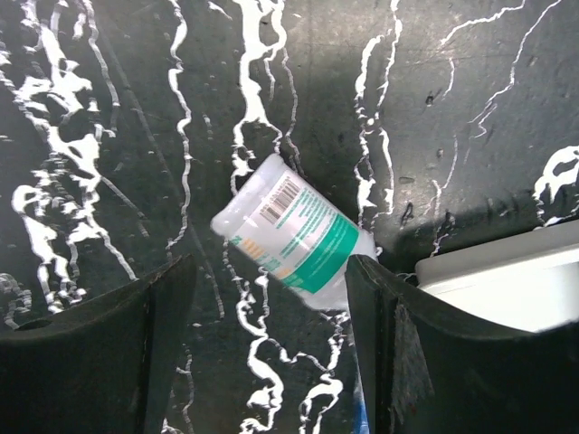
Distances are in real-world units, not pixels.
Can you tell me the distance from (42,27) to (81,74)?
0.026 m

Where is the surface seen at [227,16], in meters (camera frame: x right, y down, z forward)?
(-0.028, -0.092, 0.159)

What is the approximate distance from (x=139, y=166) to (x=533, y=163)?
0.199 metres

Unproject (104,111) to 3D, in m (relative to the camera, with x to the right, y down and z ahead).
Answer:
(-0.096, -0.056, 0.183)

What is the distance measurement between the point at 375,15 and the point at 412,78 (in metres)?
0.031

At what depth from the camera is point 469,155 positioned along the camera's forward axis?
0.556 feet

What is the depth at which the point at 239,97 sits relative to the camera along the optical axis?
0.565 ft

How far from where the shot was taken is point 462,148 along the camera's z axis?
6.64 inches

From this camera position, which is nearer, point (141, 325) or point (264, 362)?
point (141, 325)

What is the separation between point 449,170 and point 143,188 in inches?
6.35

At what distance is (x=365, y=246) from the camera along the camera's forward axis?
163mm

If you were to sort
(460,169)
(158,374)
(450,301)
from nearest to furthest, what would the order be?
(158,374), (460,169), (450,301)

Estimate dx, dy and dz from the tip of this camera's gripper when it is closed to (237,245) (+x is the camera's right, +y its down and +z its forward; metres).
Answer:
(-0.015, -0.006, 0.006)

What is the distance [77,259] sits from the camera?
0.222 metres

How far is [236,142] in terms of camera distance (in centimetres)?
18.1

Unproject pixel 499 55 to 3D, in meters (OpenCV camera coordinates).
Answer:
(0.091, -0.071, 0.152)

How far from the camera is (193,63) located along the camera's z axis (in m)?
0.169

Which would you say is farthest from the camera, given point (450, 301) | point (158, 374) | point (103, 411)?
point (450, 301)

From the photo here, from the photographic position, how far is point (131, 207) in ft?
0.665

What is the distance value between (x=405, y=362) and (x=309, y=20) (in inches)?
5.64

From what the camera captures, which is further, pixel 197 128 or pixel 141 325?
pixel 197 128

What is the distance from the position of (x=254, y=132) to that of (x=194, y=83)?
0.122 ft

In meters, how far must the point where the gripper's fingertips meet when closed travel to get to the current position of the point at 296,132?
0.066

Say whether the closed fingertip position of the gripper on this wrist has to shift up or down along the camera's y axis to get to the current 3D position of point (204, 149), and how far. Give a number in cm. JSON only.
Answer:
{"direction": "up", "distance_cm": 5.3}

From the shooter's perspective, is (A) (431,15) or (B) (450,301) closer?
(A) (431,15)

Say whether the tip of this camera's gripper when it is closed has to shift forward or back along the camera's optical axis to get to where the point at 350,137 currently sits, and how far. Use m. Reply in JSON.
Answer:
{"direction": "forward", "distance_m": 0.024}

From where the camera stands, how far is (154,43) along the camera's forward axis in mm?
167
